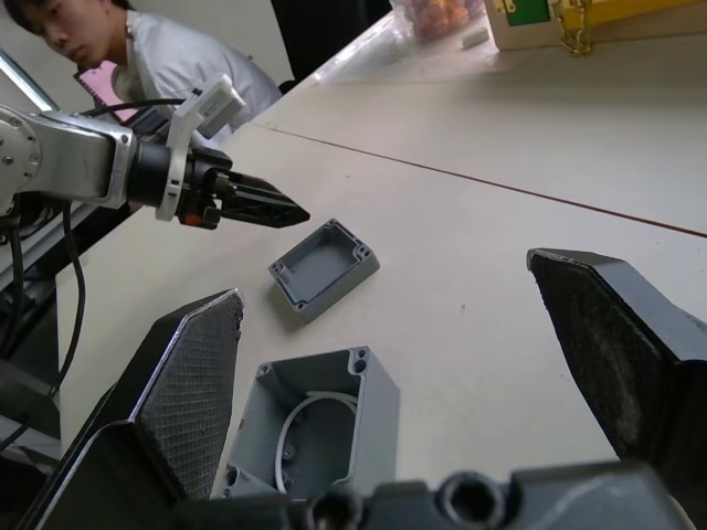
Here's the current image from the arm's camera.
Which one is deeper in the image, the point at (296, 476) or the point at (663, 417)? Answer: the point at (296, 476)
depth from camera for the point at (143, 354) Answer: about 72 mm
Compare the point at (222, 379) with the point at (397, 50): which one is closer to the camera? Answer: the point at (222, 379)
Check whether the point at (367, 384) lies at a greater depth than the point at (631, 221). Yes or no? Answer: no
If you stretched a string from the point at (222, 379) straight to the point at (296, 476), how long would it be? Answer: about 164 mm
